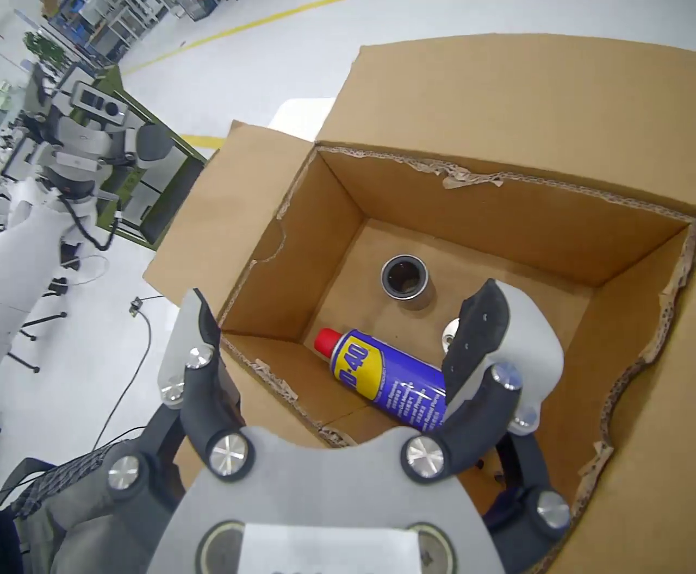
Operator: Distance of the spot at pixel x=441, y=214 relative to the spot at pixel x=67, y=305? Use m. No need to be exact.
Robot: 3.2
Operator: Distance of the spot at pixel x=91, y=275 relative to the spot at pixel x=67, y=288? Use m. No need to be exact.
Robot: 0.5
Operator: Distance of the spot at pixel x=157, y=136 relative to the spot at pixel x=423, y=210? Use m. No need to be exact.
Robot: 0.3
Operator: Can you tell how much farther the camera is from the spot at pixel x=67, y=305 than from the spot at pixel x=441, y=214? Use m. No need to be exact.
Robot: 1.9
